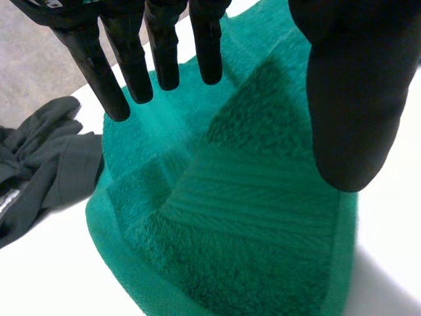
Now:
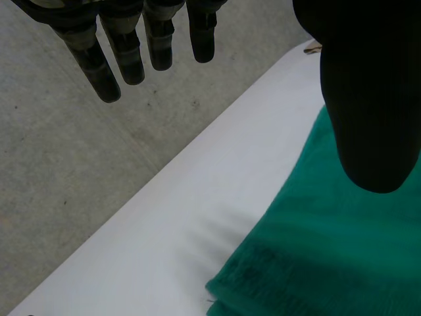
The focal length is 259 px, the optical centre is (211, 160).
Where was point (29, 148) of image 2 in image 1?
out of view
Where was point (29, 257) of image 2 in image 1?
[63, 68]
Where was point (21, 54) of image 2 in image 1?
out of view
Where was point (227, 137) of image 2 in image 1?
out of view
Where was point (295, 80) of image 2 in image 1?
out of view
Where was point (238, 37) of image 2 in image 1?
out of view
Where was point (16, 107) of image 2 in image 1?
out of view
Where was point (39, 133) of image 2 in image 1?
out of view
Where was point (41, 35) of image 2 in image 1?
out of view
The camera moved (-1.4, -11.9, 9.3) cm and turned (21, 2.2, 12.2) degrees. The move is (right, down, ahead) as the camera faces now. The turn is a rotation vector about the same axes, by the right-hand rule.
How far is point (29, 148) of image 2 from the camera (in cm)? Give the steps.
Match in image 1: out of view, so can't triangulate
Estimated depth ≈ 55.3 cm
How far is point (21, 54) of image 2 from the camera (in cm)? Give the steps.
Match in image 1: out of view, so can't triangulate
Estimated depth ≈ 54.1 cm
